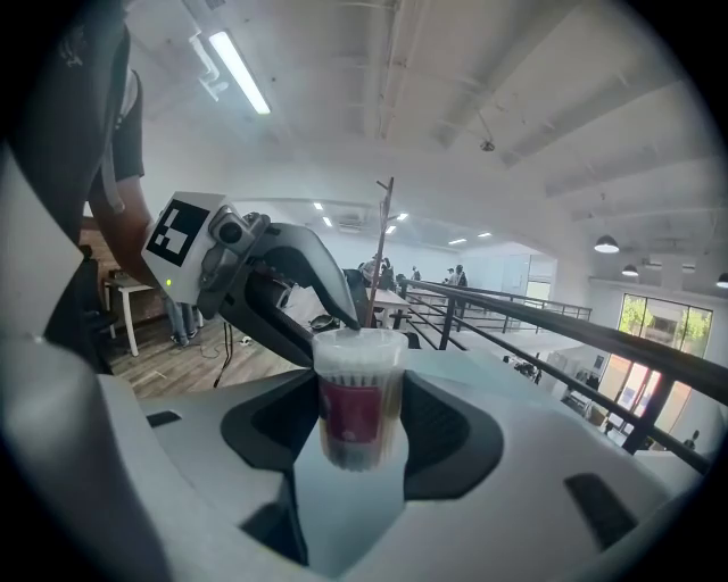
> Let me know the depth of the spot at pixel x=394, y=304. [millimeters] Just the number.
1957
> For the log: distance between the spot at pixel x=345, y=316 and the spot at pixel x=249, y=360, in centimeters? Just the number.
208.5
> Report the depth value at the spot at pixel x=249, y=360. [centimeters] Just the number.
159.9
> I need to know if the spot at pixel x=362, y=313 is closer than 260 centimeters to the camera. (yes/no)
yes
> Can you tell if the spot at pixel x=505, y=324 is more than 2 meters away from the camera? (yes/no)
yes
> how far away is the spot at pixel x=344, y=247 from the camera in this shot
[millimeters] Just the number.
5883
